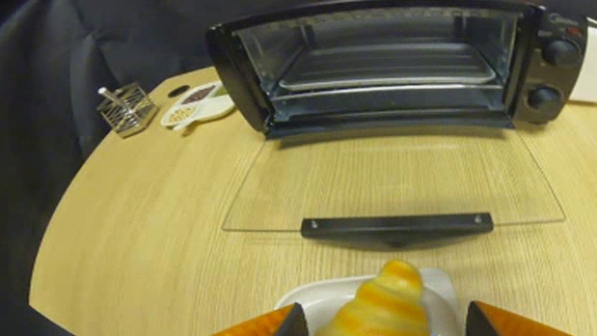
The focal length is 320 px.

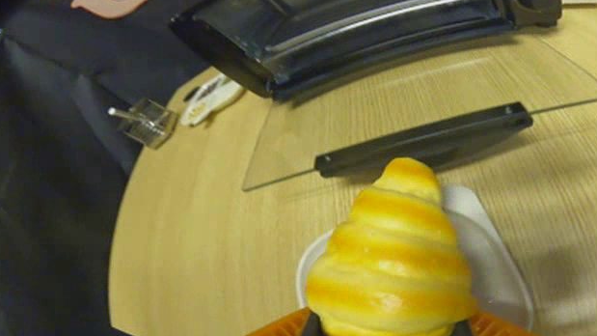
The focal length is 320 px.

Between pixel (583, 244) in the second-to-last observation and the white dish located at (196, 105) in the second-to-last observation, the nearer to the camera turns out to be pixel (583, 244) in the second-to-last observation.
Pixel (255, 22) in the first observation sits 28 cm from the camera.
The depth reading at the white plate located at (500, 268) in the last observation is 15 cm.
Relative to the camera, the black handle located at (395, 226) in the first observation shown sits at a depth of 23 cm.
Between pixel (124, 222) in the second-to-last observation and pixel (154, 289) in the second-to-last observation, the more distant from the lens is pixel (124, 222) in the second-to-last observation.
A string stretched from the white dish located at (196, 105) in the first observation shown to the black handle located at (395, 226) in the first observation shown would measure 50 cm.
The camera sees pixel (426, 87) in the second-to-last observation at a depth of 33 cm.
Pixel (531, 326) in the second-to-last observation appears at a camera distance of 9 cm.
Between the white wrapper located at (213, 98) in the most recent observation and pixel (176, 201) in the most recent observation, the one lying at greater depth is the white wrapper located at (213, 98) in the most recent observation.
